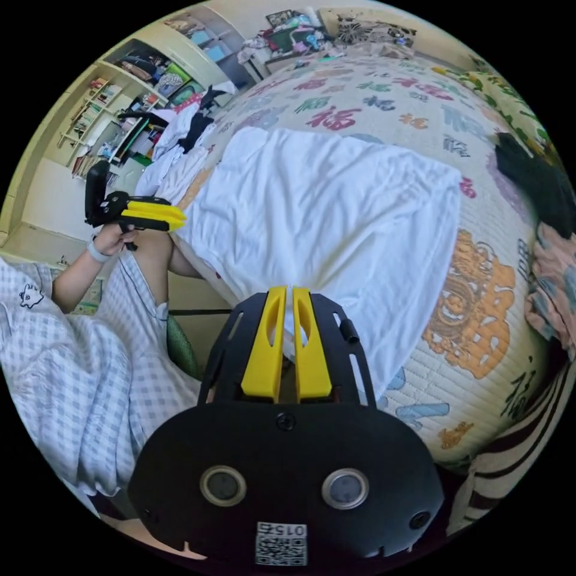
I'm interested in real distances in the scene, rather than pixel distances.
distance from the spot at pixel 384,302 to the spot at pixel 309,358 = 151 millimetres
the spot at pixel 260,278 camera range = 256 millimetres
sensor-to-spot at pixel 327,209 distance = 224 millimetres
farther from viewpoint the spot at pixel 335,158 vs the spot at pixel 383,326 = the spot at pixel 335,158
